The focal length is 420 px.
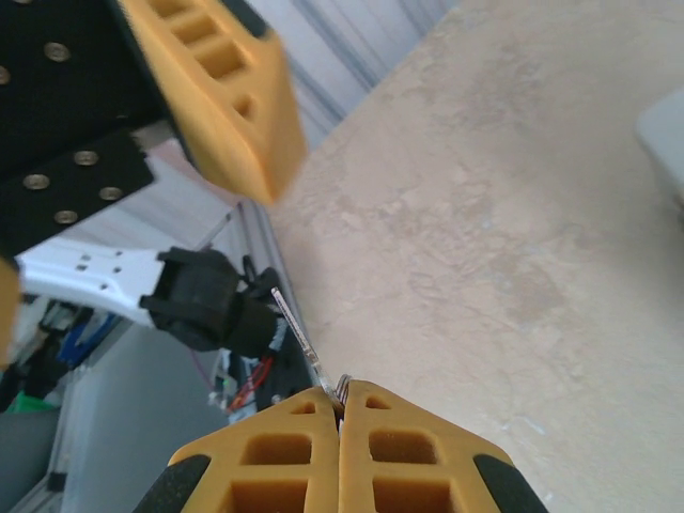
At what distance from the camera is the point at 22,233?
0.134 m

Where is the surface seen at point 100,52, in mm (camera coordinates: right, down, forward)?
(-71, -59, 123)

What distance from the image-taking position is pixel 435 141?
469mm

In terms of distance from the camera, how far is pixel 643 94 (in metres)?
0.331

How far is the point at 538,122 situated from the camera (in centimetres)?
38.6

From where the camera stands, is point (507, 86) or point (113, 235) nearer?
point (507, 86)

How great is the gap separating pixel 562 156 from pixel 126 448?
2.158 feet

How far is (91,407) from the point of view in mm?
741

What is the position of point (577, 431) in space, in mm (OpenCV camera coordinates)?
(145, 108, 254)

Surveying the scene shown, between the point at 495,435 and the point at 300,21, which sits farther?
the point at 300,21

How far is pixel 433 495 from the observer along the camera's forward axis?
61 millimetres

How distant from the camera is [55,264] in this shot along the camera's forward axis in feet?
1.231

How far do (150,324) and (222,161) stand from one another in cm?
33.3

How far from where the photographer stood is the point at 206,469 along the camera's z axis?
6.1 cm

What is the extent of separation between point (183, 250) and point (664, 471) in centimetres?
39.1

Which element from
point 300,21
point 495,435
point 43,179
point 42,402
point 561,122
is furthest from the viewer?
point 42,402

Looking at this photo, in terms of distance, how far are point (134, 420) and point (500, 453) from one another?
0.680 meters
